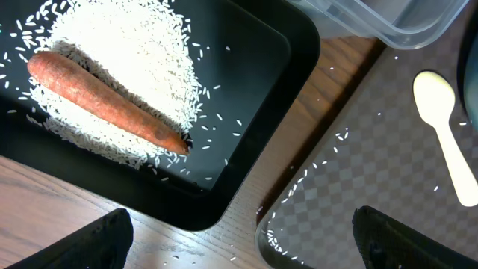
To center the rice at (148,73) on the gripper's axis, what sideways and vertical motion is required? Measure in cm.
7.5cm left / 3.0cm up
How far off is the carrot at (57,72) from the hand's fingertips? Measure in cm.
~16.6cm
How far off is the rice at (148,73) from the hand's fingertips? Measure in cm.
~15.2cm
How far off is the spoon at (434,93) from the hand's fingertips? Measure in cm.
~23.0cm
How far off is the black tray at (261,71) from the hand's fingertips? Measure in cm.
~14.2cm
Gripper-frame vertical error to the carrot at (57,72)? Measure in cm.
3.8cm up
